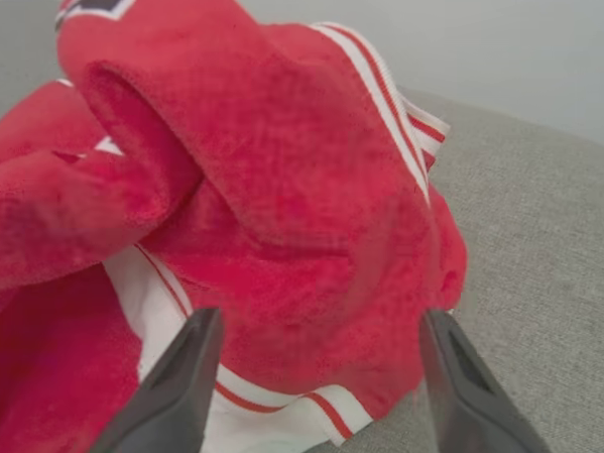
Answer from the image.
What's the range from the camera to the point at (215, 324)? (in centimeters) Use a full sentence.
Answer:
The camera depth at the point at (215, 324) is 10.3 centimetres.
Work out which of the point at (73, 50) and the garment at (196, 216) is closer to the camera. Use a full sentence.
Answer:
Of the point at (73, 50) and the garment at (196, 216), nearest the camera position is the point at (73, 50).
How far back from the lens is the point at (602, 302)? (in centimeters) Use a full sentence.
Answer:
As far as I can tell, the point at (602, 302) is 22.0 centimetres from the camera.
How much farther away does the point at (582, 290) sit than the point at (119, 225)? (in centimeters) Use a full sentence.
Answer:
The distance from the camera to the point at (582, 290) minus the distance to the point at (119, 225) comes out to 11.2 centimetres.
